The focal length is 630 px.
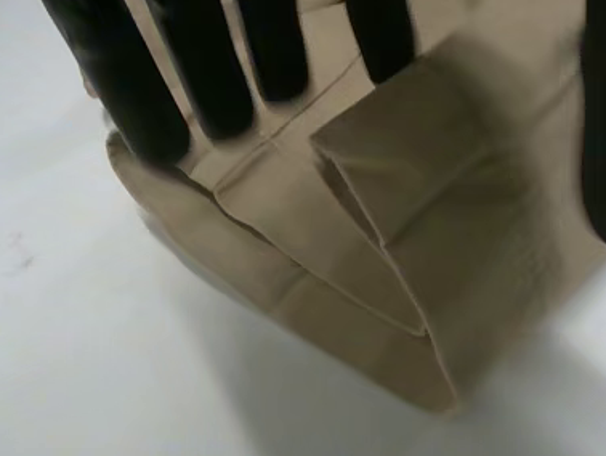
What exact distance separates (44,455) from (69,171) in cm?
16.1

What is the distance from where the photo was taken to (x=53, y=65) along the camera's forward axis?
0.455 metres

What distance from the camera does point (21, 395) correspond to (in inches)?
9.73

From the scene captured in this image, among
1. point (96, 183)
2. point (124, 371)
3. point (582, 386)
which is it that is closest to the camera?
point (582, 386)

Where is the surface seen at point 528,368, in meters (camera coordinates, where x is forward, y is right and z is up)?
(0.190, 0.070, -0.043)

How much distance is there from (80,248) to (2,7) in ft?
1.382

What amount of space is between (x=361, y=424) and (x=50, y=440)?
11.2cm

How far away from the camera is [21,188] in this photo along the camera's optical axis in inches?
13.82

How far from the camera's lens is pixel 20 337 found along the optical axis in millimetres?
269

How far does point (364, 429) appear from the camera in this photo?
0.639 ft

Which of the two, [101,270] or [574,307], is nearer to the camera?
[574,307]

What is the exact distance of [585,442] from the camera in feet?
0.571

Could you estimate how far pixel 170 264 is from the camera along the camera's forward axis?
0.262 m

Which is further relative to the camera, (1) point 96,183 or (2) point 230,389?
(1) point 96,183

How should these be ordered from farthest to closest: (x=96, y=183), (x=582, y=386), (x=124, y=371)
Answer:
(x=96, y=183), (x=124, y=371), (x=582, y=386)

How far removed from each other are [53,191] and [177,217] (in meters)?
0.095

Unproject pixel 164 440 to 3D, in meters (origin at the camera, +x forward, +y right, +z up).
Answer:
(0.213, -0.045, -0.070)

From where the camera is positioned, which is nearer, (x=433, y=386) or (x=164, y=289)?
(x=433, y=386)

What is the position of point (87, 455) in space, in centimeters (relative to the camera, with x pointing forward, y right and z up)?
(22.0, -7.2, -7.6)

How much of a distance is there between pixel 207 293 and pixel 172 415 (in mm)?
47

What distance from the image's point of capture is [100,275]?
0.274m

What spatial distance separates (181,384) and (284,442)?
1.79 inches

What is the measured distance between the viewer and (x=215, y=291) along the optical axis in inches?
9.63
